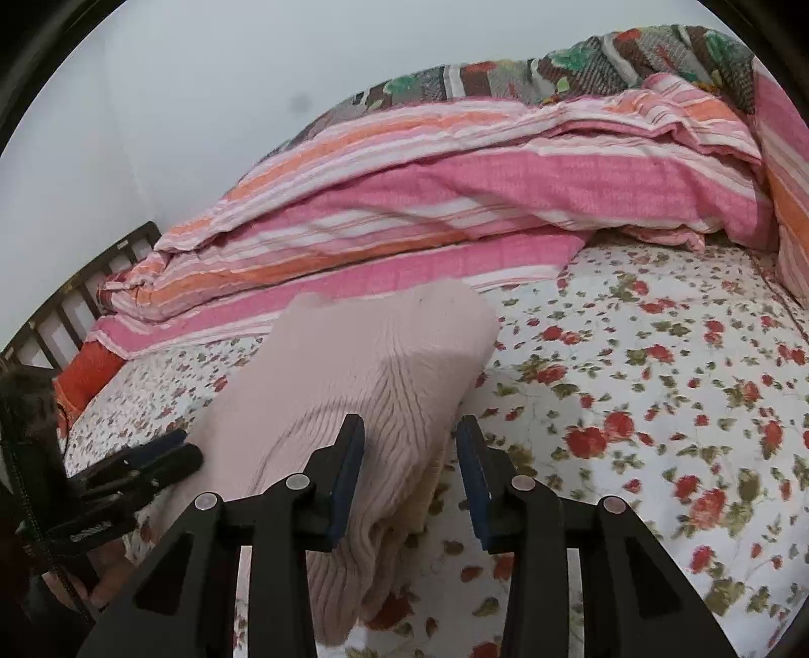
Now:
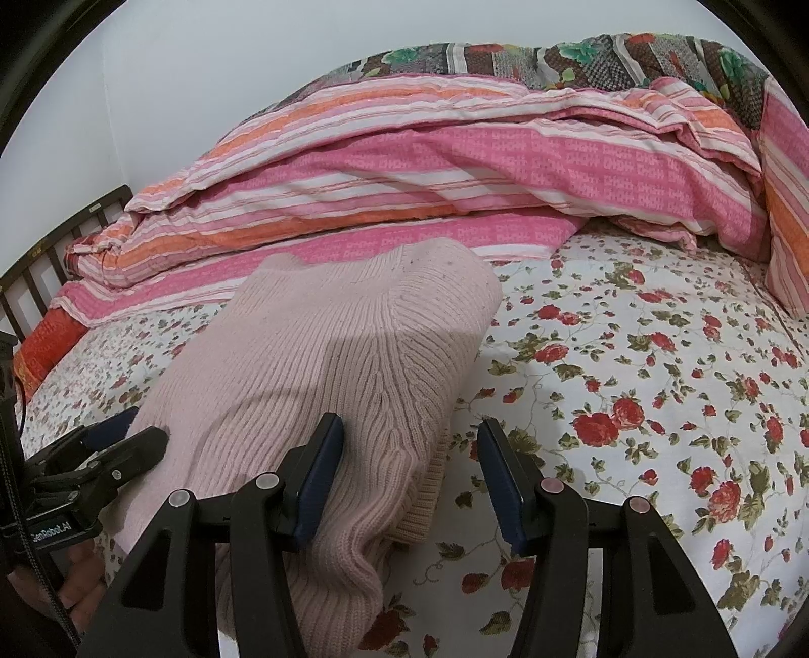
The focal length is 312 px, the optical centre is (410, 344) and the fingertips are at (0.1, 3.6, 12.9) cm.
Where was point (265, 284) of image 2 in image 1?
[296, 322]
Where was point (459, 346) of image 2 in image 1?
[459, 367]
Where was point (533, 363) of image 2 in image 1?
[534, 383]
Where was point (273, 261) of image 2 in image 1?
[302, 299]
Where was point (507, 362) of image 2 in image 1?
[510, 383]
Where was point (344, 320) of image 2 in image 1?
[364, 348]
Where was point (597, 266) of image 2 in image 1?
[601, 281]
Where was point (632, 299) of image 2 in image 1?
[634, 312]
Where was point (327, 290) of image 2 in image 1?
[350, 325]
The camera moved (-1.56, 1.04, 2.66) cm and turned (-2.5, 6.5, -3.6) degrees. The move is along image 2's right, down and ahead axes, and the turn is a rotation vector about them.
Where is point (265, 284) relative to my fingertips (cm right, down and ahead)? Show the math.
Same point in image 1: (296, 322)
Lens distortion: too large to triangulate
Estimated depth ~ 25.5 cm
Right of the camera ~ -13.0 cm
Down from the camera ~ -5.4 cm
Offset = (right, down, depth) - fingertips = (-13.0, -5.4, 25.5) - (0.1, 3.6, 12.9) = (-13.1, -9.0, 12.6) cm
Is that point where the fingertips would close? no
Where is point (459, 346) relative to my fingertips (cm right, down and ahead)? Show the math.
Same point in image 1: (459, 367)
Lens distortion: small
Without the rotation = (459, 367) rotated by (2.5, -6.5, 3.6) degrees = (422, 355)
Parallax in x = 422 - 459 = -37 px
Pixels from centre = 422 - 410 = 12 px
Depth = (focal length * move right - pixels from centre * move ahead) / parallax = (312 * (-1.56) - 12 * 2.66) / (-37) = (-486.72 - 31.92) / (-37) = -518.64 / (-37) = 14.0 cm
Right of the camera = (x - centre x) * depth / focal length = (459 - 410) * 14.0 / 312 = 2.2 cm
Down from the camera = (y - centre y) * depth / focal length = (346 - 344) * 14.0 / 312 = 0.1 cm
Offset = (right, down, depth) - fingertips = (2.2, 0.1, 14.0) - (0.1, 3.6, 12.9) = (2.1, -3.5, 1.1) cm
Is that point where the fingertips would close? no
